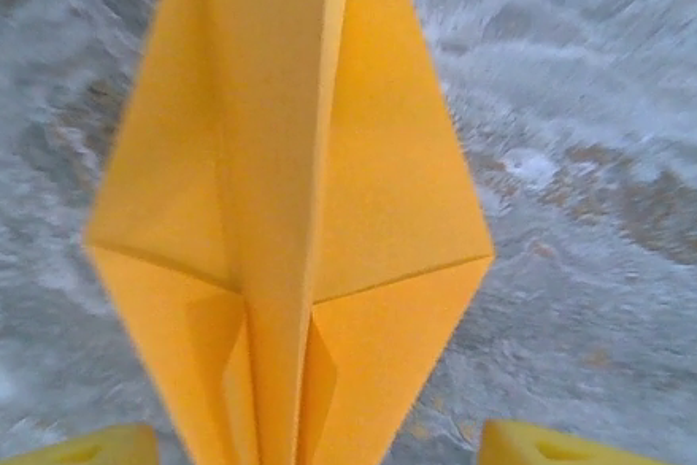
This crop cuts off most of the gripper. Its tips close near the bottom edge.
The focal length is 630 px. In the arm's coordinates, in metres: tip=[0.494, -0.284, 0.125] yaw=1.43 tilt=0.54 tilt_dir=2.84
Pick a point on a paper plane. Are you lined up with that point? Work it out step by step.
Paper plane: pixel (291, 254)
Going straight down, the gripper lands at: (289, 379)
Offset right in the picture: about 0.000 m
Offset up in the picture: about 0.032 m
Picture right, in the arm's axes = (cos(yaw), sin(yaw)) = (cos(1.43), sin(1.43)) = (0.140, 0.990)
Picture up, in the arm's axes = (-sin(yaw), cos(yaw)) = (-0.990, 0.140)
Move = offset right * picture right + offset up * picture up = 0.000 * (0.140, 0.990) + 0.032 * (-0.990, 0.140) = (-0.032, 0.004) m
Goal = tip + move = (0.494, -0.284) + (-0.032, 0.004) = (0.462, -0.280) m
Distance to move = sqrt((-0.032)^2 + 0.004^2) = 0.032 m
Lined up (within 0.02 m)? 0.032 >= 0.02, so no
